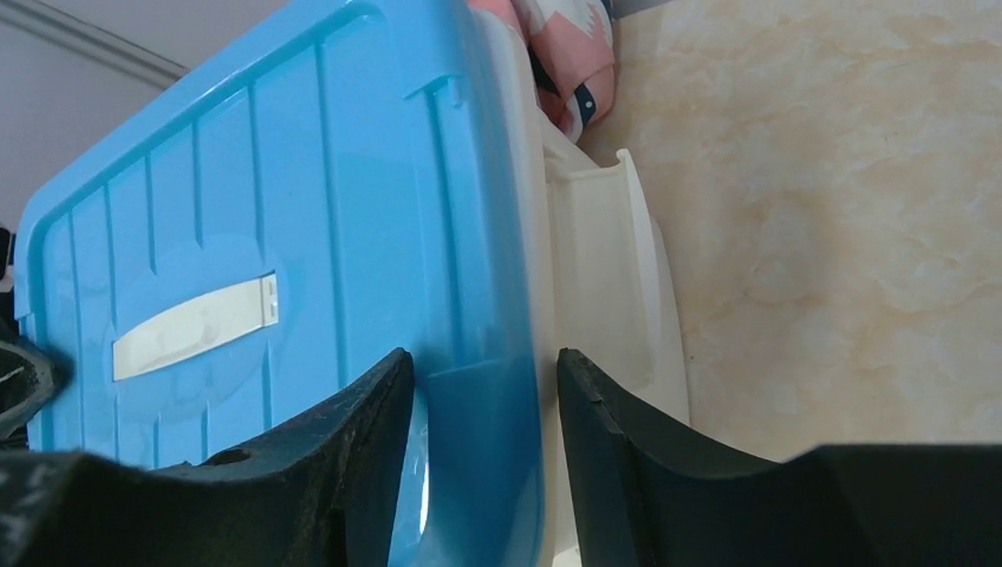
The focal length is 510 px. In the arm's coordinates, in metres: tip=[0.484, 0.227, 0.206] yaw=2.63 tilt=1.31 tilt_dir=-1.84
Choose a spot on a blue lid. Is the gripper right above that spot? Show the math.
Blue lid: pixel (311, 168)
Going straight down, the gripper lands at: (487, 357)
Offset right in the picture ≈ -0.061 m
Offset up in the picture ≈ 0.074 m
Picture right, in the arm's axes = (cos(yaw), sin(yaw)) = (cos(2.63), sin(2.63)) = (-0.872, 0.490)
Picture up, in the arm's axes = (-sin(yaw), cos(yaw)) = (-0.490, -0.872)
Move = offset right × picture right + offset up × picture up = -0.061 × (-0.872, 0.490) + 0.074 × (-0.490, -0.872) = (0.017, -0.094) m
Target = tip + move = (0.484, 0.227) + (0.017, -0.094) = (0.501, 0.133) m
Length of the move = √(0.017² + (-0.094)²) = 0.096 m
Lined up (within 0.02 m)? 0.096 ≥ 0.02, so no
